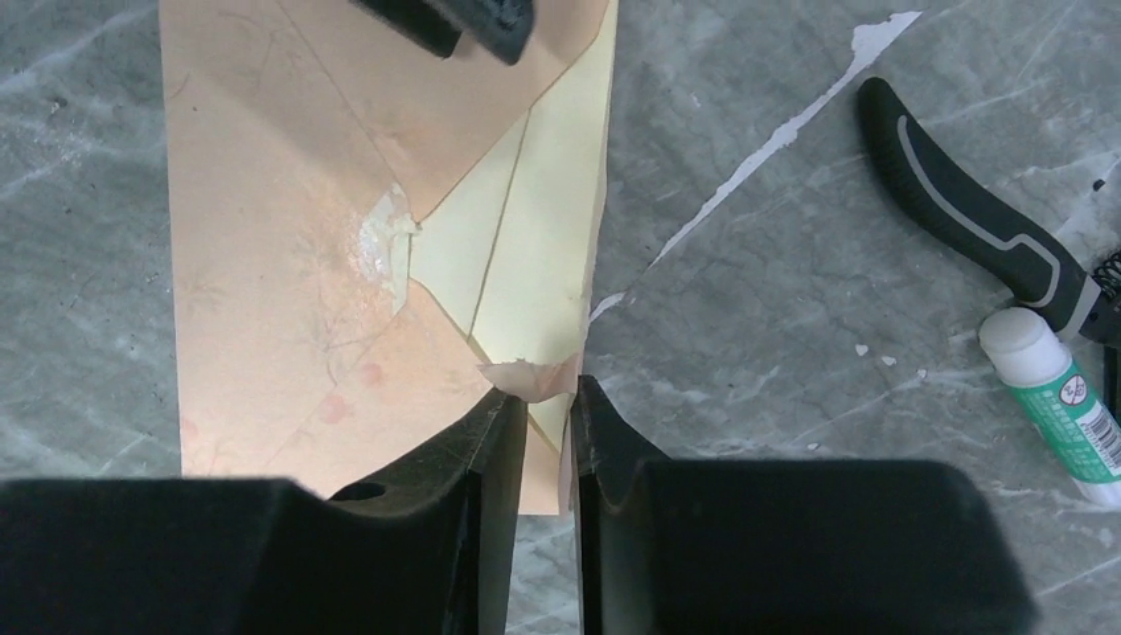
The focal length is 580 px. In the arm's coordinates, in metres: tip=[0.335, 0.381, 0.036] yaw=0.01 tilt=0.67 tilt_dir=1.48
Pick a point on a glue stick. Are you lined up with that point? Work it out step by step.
Glue stick: pixel (1051, 398)
Spot straight below the gripper: (545, 363)
Gap right in the image ≈ 0.155 m
Gap up in the image ≈ -0.013 m
Image right, in the arm's axes = (cos(yaw), sin(yaw)) = (cos(0.01), sin(0.01)) = (1.000, 0.010)
Image up, in the arm's axes = (-sin(yaw), cos(yaw)) = (-0.010, 1.000)
Move = gap right × image right + gap up × image up = 0.155 × (1.000, 0.010) + (-0.013) × (-0.010, 1.000) = (0.155, -0.011) m
Goal = tip + move = (0.335, 0.381) + (0.155, -0.011) = (0.490, 0.370) m
Distance to move = √(0.155² + (-0.011)²) = 0.155 m
Lined up (within 0.02 m)? 0.155 ≥ 0.02, so no
